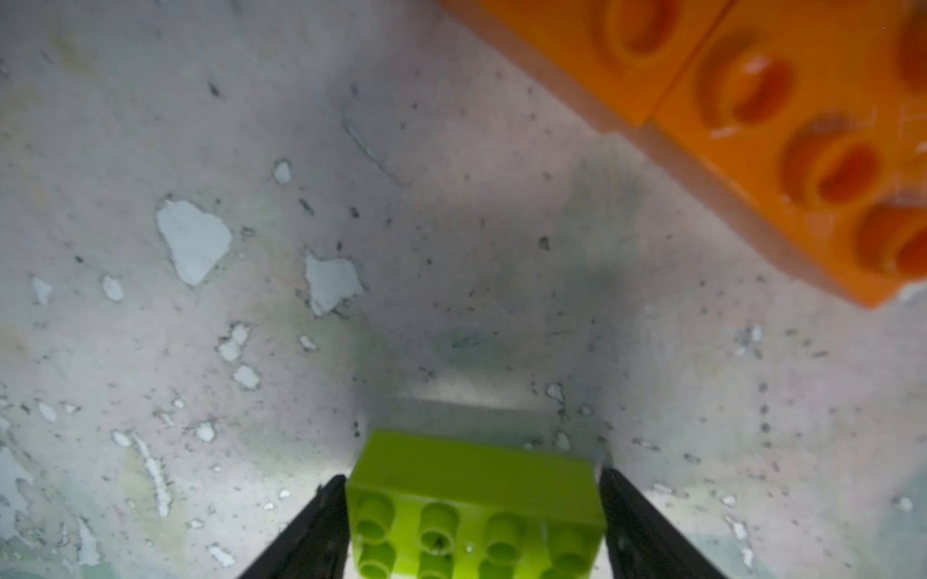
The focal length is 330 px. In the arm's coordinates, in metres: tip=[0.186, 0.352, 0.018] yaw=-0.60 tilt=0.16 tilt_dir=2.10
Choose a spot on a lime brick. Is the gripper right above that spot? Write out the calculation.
Lime brick: at (477, 501)
Spot straight below the gripper: (470, 484)
Error right in the picture ≈ 0.003 m
Error up in the picture ≈ 0.011 m, after correcting for the viewing angle (in raw pixels, the point is below the landing spot)
Picture right, in the arm's axes = (cos(yaw), sin(yaw)) = (cos(-0.60), sin(-0.60)) = (0.825, -0.565)
Picture up, in the arm's axes = (-sin(yaw), cos(yaw)) = (0.565, 0.825)
Move = error right * picture right + error up * picture up = 0.003 * (0.825, -0.565) + 0.011 * (0.565, 0.825) = (0.009, 0.007) m
Target = tip + move = (0.186, 0.352) + (0.009, 0.007) = (0.195, 0.359) m
Distance to move = sqrt(0.009^2 + 0.007^2) = 0.011 m
Lined up (within 0.02 m)? 0.011 < 0.02, so yes
